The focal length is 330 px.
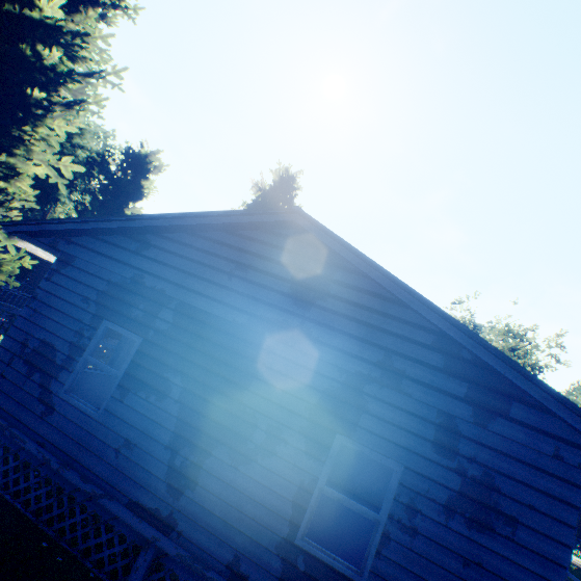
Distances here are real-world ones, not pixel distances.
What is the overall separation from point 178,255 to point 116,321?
5.83ft

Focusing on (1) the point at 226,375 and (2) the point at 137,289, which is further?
(2) the point at 137,289

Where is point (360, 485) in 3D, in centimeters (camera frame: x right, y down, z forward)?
(285, 796, 1326)

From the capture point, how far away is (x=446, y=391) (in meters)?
4.88

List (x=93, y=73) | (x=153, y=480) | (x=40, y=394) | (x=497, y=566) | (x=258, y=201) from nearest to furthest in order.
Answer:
(x=497, y=566) → (x=153, y=480) → (x=40, y=394) → (x=93, y=73) → (x=258, y=201)

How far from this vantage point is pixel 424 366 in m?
5.07

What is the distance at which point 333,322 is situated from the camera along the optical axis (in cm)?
565

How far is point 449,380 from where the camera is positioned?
492 centimetres

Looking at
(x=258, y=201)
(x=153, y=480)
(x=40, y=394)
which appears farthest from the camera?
(x=258, y=201)

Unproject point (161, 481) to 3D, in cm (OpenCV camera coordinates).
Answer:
(-209, 310, 535)

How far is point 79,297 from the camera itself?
707 centimetres

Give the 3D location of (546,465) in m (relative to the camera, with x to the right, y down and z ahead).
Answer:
(3.41, 2.33, 4.29)

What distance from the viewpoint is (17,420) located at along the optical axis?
6360 millimetres

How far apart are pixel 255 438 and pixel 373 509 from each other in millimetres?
9639

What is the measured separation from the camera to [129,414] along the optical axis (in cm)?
589

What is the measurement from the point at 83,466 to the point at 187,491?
202 cm

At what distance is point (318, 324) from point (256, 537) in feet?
10.9

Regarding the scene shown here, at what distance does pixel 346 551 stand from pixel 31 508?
6476mm

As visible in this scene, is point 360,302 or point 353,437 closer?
point 353,437

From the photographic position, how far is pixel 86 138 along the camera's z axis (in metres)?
31.5

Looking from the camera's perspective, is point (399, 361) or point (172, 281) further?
point (172, 281)

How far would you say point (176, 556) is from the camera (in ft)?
15.8

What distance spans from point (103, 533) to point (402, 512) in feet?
15.6
